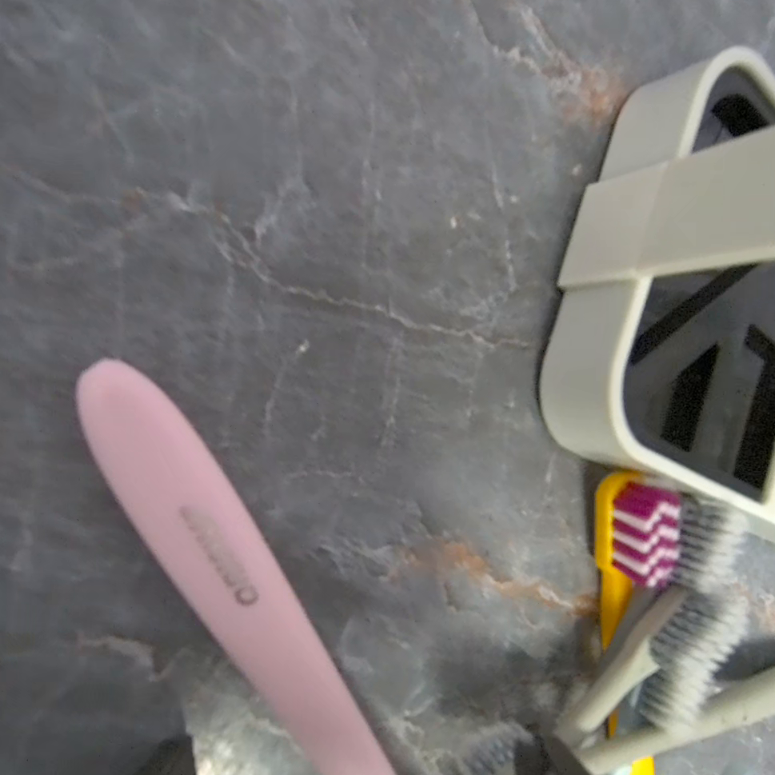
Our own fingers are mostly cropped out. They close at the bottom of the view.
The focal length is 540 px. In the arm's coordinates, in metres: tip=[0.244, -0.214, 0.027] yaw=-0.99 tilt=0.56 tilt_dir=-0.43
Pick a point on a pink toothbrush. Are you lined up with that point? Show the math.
Pink toothbrush: pixel (220, 556)
Where the gripper would land: (327, 742)
Offset right in the picture ≈ -0.018 m
Offset up in the picture ≈ 0.037 m
Picture right, in the arm's axes = (cos(yaw), sin(yaw)) = (cos(-0.99), sin(-0.99)) = (0.549, -0.836)
Picture up, in the arm's axes = (-sin(yaw), cos(yaw)) = (0.836, 0.549)
Move = offset right × picture right + offset up × picture up = -0.018 × (0.549, -0.836) + 0.037 × (0.836, 0.549) = (0.021, 0.035) m
Goal = tip + move = (0.244, -0.214) + (0.021, 0.035) = (0.265, -0.179) m
Length of the move = √(0.021² + 0.035²) = 0.041 m
Lined up (within 0.02 m)? 0.041 ≥ 0.02, so no
